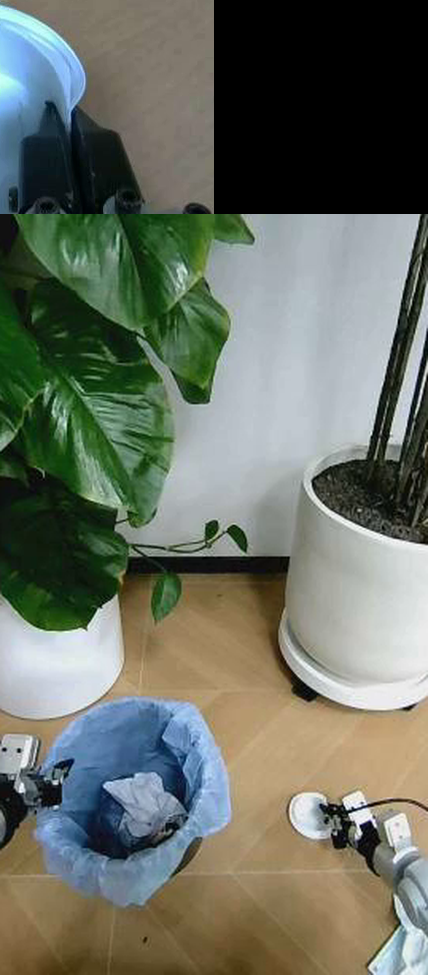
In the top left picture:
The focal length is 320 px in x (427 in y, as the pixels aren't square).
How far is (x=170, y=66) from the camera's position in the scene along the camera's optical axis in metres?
0.159

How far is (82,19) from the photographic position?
6.25 inches

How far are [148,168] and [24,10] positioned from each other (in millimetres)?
80

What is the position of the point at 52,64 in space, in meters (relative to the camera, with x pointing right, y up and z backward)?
(-0.024, 0.014, -0.137)

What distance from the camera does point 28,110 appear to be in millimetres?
138

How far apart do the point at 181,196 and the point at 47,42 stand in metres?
0.073

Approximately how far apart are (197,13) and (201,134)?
4.8 cm

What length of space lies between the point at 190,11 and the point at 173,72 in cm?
2.9

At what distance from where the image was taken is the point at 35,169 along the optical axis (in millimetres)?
100

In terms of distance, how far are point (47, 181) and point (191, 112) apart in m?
0.079

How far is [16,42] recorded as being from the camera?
5.37 inches

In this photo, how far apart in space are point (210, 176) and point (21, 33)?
0.091 meters

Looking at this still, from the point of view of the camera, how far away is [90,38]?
0.511ft

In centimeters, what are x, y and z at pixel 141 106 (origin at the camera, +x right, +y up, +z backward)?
(1.4, 0.0, -14.9)

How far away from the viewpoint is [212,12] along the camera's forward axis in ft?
0.570

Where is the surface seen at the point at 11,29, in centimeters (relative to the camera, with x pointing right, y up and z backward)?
(-4.2, 2.6, -13.5)

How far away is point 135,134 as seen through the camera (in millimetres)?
144

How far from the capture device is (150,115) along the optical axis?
0.149 metres
